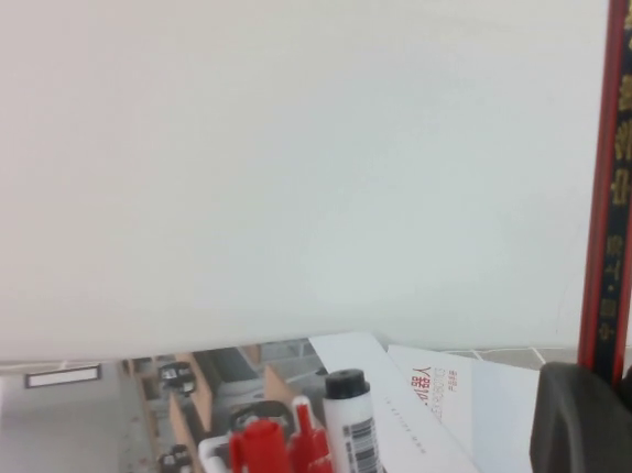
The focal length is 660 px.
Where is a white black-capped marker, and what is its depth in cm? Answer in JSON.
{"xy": [355, 439], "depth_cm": 21.4}
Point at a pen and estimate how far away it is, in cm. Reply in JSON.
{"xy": [616, 187], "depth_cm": 10.5}
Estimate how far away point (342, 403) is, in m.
0.214
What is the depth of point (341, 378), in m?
0.217
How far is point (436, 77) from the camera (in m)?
0.403
